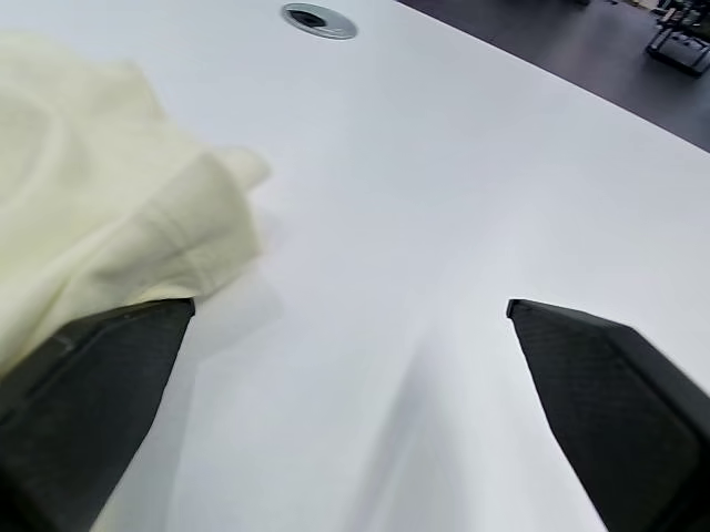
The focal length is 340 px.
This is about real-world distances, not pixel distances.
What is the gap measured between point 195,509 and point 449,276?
128mm

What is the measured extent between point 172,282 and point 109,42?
20.9 centimetres

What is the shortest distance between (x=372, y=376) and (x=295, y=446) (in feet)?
0.113

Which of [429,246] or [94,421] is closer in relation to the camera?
[94,421]

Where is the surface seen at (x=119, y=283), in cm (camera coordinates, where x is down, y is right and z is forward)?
(0.0, -6.3, 9.0)

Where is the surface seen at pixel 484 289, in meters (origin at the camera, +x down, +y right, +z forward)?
(0.003, 0.061, 0.159)

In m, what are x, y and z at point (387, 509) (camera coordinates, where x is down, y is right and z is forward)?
(0.067, 0.010, 0.100)

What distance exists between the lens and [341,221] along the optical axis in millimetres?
163

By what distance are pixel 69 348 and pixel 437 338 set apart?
4.52 inches

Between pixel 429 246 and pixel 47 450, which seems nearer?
pixel 47 450

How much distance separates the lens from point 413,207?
0.182m

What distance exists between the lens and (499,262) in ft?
0.563

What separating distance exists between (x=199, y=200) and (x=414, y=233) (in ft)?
0.349

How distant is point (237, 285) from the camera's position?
0.129m

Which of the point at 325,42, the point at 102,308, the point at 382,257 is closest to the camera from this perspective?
the point at 102,308

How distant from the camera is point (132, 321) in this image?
0.072m

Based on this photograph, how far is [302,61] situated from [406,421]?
0.260 metres

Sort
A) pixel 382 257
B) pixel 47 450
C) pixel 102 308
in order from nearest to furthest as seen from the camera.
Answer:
pixel 47 450
pixel 102 308
pixel 382 257

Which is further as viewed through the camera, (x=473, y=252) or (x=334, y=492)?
(x=473, y=252)

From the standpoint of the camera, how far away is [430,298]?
0.148 meters

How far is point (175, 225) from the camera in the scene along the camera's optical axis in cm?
9.1

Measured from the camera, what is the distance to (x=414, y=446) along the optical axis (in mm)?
111

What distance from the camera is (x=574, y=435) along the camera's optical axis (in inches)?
2.82
